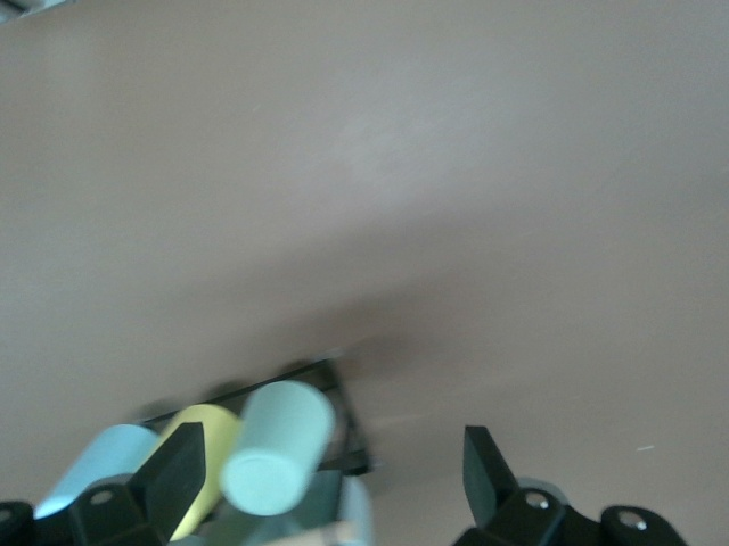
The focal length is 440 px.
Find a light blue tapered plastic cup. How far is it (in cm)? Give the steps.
Pixel: (275, 460)
Opposite edges: (253, 513), (302, 383)
Apparent size = √((302 - 253)² + (513 - 383)²) = 139 px
True size ≈ 10.2 cm
Distance = focal length × true size / apparent size = 440 × 10.2 / 139 = 32.3 cm
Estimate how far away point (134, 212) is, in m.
0.435
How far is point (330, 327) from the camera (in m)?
0.452
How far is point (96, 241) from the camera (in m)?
0.441
